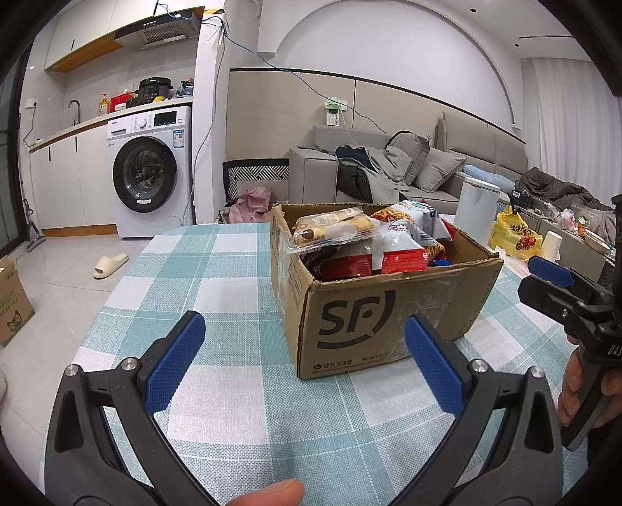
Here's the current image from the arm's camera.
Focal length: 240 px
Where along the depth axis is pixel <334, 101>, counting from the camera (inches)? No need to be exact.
93 inches

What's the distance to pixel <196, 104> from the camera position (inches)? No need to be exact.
57 inches

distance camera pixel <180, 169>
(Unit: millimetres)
1576 millimetres

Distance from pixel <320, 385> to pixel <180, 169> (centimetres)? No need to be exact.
180 centimetres

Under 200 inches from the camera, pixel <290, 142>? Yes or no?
yes

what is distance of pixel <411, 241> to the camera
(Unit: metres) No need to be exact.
0.22 metres

